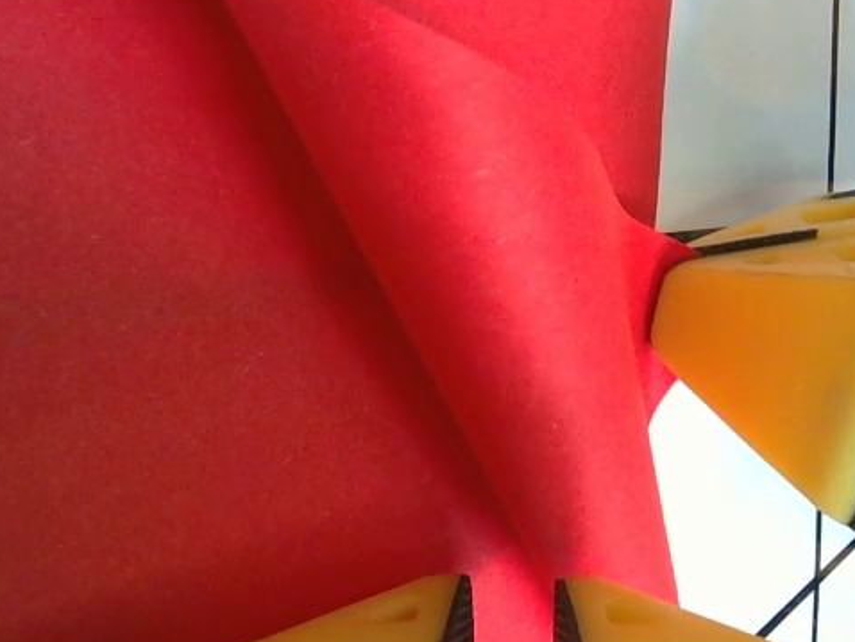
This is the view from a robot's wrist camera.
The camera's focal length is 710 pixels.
Operator: How far left or right should I steer the arm to line up with the red sheet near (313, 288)?
Robot: Left: 2.2 cm
